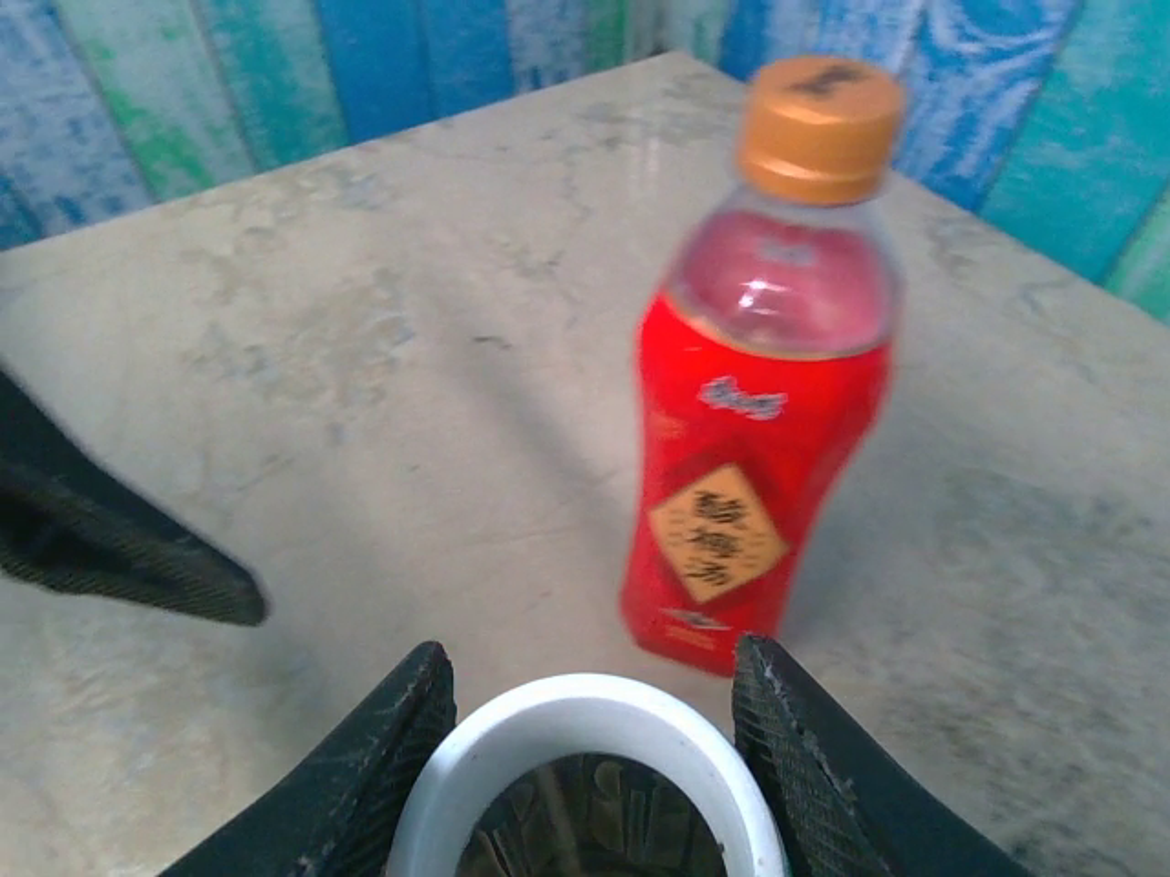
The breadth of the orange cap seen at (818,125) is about 29 millimeters.
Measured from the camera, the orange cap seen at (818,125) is 129 millimeters away.
